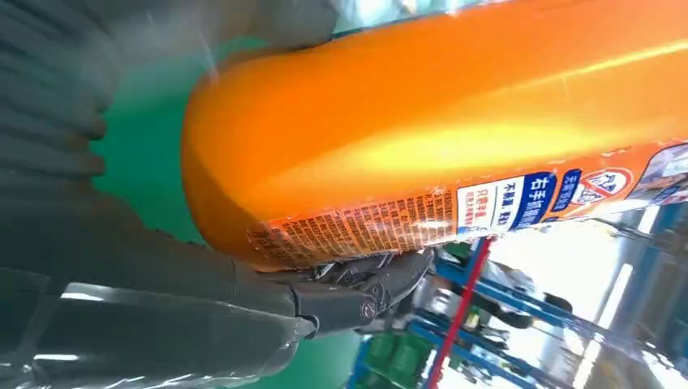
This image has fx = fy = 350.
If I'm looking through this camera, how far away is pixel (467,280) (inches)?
91.7in
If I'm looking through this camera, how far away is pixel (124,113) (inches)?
9.0in
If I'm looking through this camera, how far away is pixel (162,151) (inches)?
10.3in
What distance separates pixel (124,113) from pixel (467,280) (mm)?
2392mm
